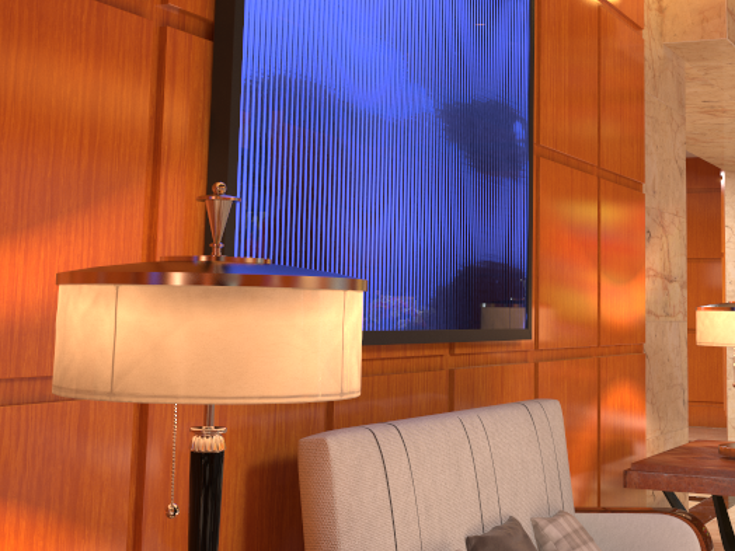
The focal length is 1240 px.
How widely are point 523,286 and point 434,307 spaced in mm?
783

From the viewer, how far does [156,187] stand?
8.95 ft

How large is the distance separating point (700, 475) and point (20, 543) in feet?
11.3

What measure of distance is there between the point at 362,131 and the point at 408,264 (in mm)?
472

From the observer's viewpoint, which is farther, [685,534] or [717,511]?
[717,511]

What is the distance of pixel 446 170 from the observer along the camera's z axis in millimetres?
3937

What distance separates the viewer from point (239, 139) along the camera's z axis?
289cm

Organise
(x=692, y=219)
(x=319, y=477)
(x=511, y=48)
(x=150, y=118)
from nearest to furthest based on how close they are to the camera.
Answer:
1. (x=150, y=118)
2. (x=319, y=477)
3. (x=511, y=48)
4. (x=692, y=219)

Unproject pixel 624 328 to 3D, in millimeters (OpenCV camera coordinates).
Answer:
(1218, 252, 5882)

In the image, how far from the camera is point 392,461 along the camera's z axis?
3.13m

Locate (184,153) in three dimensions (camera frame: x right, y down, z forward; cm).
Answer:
(-41, -27, 280)

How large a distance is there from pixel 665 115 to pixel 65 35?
491 centimetres

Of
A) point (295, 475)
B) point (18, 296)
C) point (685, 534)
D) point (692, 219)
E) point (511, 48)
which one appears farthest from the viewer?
point (692, 219)

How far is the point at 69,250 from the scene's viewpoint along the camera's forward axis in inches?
97.6

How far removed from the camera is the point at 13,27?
2.33 meters

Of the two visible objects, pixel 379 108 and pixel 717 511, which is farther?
pixel 717 511

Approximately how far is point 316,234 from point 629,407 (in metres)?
3.12

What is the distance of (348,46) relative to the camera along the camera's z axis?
336cm

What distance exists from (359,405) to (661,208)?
3605 mm

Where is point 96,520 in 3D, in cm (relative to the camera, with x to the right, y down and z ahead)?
(-54, 48, 258)

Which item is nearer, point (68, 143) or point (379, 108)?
point (68, 143)

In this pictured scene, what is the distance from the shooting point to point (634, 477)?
529 cm

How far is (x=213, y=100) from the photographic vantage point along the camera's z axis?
9.44 ft
